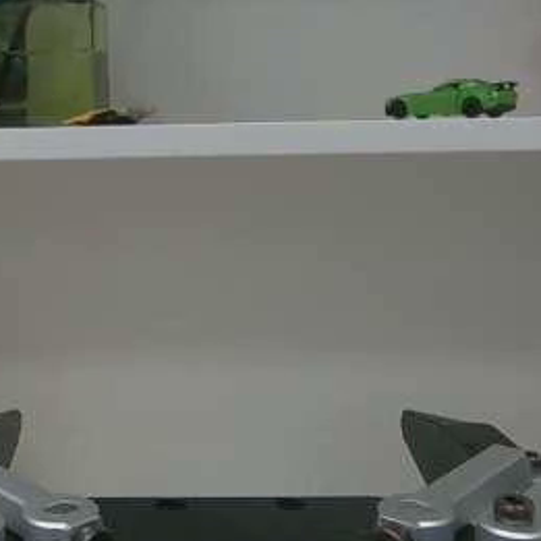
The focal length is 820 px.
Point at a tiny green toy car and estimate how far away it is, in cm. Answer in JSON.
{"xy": [454, 102], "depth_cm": 49.8}
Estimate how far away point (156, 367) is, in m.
0.723
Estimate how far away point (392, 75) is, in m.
0.672
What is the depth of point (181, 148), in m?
0.459
